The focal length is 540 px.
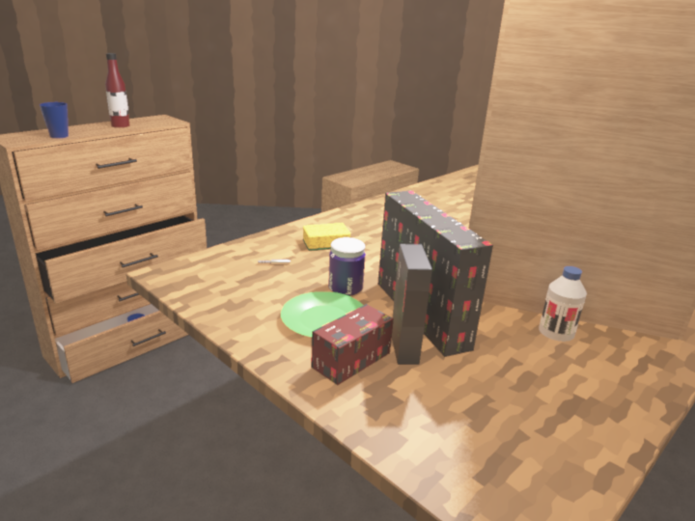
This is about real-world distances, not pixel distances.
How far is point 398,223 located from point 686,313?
543 millimetres

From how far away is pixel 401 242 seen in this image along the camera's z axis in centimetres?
102.0

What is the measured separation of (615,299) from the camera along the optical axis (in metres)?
1.014

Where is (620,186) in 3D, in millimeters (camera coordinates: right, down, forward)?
(466, -126, 932)

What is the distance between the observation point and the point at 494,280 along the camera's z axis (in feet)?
3.515

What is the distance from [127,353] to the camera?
1.984 m

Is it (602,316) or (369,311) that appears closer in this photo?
(369,311)

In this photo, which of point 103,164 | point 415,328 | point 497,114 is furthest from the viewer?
point 103,164

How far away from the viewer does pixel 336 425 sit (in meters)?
0.767

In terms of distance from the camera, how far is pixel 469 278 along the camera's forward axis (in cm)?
86.6

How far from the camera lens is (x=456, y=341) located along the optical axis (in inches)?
36.11

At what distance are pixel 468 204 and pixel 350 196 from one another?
750 mm

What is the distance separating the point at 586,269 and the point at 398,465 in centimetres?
54.3

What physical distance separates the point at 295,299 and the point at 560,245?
1.654 feet

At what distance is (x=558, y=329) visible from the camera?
97.8 centimetres

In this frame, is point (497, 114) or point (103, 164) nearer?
point (497, 114)

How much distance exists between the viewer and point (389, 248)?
1069 mm

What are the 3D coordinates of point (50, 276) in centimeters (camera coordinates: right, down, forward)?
(-92.1, 4.9, 167.2)

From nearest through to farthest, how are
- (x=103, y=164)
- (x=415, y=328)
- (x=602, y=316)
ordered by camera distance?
(x=415, y=328), (x=602, y=316), (x=103, y=164)

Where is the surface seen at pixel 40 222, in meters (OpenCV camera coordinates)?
(-0.948, -0.118, 1.662)

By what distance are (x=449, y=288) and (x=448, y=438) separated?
0.239 meters

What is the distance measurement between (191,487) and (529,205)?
118.9cm
